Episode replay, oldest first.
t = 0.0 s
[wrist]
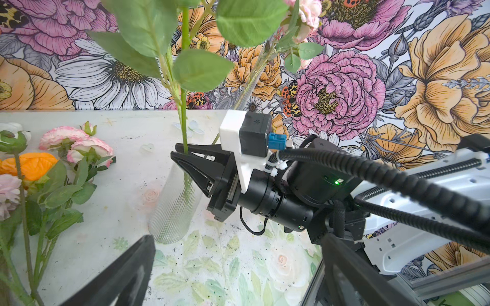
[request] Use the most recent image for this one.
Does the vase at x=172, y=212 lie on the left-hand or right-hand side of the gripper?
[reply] Left
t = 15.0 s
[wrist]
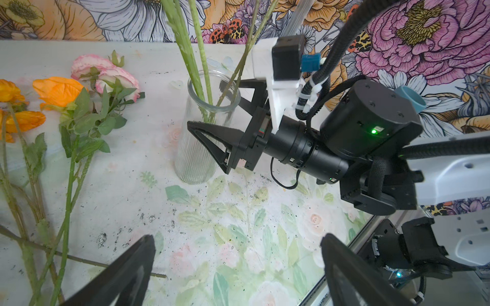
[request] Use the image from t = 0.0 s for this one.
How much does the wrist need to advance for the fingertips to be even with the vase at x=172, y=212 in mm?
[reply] 182 mm
